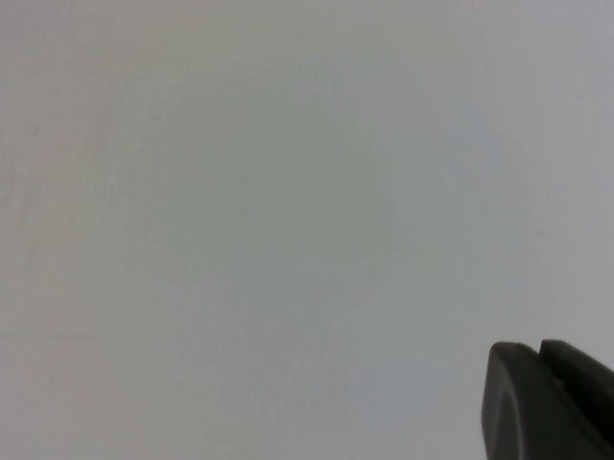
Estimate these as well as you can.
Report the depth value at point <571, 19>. roughly 38.0 cm
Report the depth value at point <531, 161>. roughly 36.9 cm
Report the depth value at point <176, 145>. roughly 37.1 cm
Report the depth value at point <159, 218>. roughly 36.7 cm
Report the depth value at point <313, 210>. roughly 36.6 cm
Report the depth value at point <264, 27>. roughly 37.9 cm
